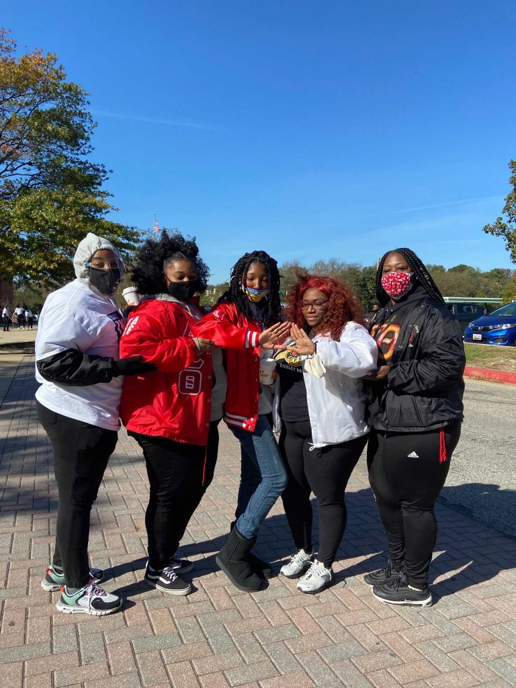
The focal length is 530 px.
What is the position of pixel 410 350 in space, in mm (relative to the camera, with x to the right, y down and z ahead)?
(811, 34, 2789)

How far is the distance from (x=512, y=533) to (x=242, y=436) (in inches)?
95.6

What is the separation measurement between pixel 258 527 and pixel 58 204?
17.3m

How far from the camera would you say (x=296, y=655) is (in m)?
2.50

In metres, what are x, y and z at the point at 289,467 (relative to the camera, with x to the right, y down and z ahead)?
(0.19, 0.75, 3.21)

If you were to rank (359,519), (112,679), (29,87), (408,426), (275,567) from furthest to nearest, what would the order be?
(29,87), (359,519), (275,567), (408,426), (112,679)

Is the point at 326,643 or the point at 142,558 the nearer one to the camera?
the point at 326,643

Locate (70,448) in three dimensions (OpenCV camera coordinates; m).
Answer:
(-0.96, 0.53, 2.69)

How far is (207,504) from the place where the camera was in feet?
14.7

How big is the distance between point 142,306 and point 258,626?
1790 mm

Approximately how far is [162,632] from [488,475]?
3939mm

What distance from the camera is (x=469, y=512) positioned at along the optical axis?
14.7 feet

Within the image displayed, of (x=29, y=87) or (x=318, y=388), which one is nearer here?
(x=318, y=388)

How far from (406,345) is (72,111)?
2058 centimetres

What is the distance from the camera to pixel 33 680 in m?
2.28

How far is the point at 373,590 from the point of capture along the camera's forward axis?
3082 mm

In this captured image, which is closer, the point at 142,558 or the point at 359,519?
the point at 142,558

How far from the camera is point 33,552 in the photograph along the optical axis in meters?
3.51

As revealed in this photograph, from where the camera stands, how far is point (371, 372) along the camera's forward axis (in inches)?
113

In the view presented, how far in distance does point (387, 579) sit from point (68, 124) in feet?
67.9

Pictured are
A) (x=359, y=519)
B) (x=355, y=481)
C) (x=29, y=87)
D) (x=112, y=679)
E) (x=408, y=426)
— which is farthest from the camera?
(x=29, y=87)

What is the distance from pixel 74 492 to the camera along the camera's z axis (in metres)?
2.74

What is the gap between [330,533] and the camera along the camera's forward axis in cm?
308
